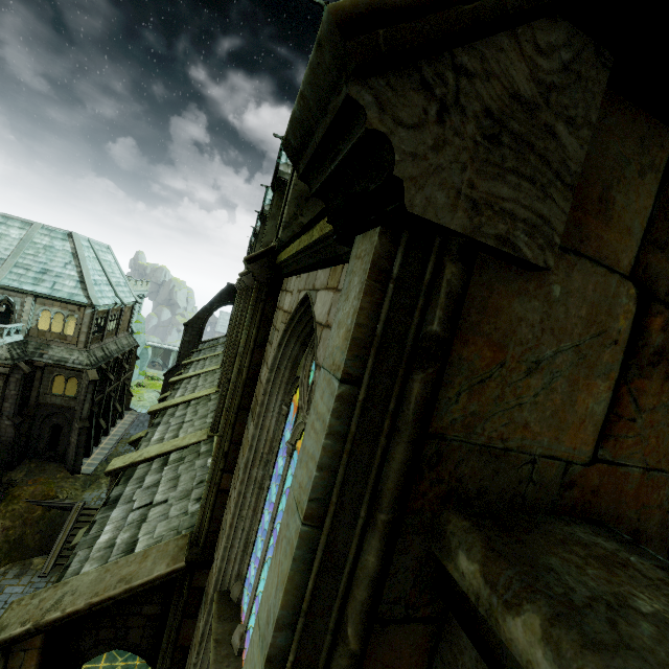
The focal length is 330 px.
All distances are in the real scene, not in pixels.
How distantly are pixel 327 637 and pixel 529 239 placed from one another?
4.63 ft

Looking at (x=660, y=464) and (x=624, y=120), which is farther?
(x=660, y=464)

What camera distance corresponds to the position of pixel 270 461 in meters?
5.77

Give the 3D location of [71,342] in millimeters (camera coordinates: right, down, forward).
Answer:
(-23468, 700, 29859)

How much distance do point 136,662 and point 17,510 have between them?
21.5 meters

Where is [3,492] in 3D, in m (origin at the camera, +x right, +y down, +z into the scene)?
(-24.29, 11.63, 24.56)

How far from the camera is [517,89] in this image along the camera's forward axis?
938mm

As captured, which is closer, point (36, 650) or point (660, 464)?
point (660, 464)

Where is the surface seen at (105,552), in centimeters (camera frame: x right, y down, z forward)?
(-532, 505, 775)

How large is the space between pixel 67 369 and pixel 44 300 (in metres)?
6.27

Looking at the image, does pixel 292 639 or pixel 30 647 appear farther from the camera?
pixel 30 647

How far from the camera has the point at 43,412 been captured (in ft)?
95.2

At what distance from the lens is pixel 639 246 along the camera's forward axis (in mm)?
1267

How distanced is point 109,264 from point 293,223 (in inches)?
1598

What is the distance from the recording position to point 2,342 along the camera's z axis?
26.4m

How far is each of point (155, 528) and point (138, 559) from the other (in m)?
1.11

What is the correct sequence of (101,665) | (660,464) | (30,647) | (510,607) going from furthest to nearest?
(101,665)
(30,647)
(660,464)
(510,607)

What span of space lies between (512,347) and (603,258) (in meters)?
0.50

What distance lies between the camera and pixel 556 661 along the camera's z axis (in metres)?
0.73

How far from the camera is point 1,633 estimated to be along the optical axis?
597 centimetres

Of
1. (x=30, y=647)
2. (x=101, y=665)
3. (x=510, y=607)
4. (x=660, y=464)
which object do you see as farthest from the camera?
(x=101, y=665)

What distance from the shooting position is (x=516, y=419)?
1.20 m

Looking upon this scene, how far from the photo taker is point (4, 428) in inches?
1056
